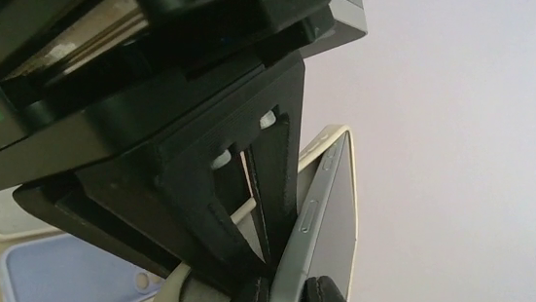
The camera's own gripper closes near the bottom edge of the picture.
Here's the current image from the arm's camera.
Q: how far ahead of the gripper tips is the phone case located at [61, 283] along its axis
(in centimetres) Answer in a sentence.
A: In the gripper's forward direction, the gap from the tips to the phone case located at [61, 283] measures 16 cm.
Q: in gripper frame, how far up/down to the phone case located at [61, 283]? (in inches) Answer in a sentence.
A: For the arm to point straight at the phone case located at [61, 283], its up/down shift in gripper coordinates is 6 in down.
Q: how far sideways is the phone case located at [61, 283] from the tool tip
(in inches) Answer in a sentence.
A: To be in line with the phone case located at [61, 283], the fingertips should slide 7 in left.
